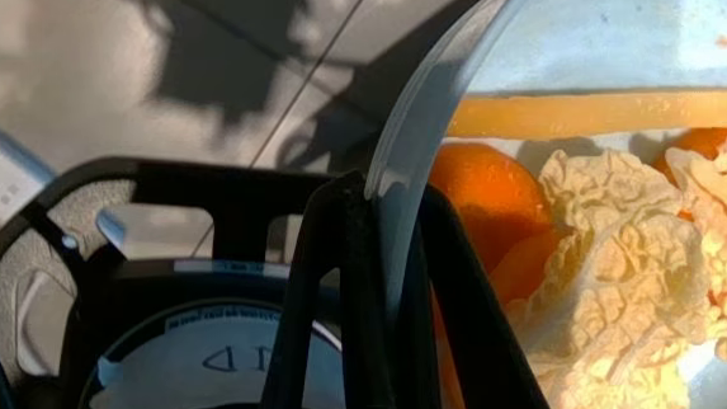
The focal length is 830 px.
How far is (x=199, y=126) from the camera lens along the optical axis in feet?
2.385

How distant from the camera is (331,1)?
2.340ft

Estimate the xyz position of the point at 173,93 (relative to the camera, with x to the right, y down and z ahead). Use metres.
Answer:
(-0.168, -0.096, 0.713)

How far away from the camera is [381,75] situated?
2.430ft

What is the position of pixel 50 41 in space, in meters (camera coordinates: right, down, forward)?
(-0.266, -0.138, 0.683)

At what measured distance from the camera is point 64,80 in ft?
2.281

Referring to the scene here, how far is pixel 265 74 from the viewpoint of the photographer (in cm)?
72.1

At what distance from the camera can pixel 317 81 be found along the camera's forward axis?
731 millimetres

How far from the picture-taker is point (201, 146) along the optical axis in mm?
742

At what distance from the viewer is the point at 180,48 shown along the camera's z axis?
0.702 metres

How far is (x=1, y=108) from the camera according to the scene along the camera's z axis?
2.276 feet
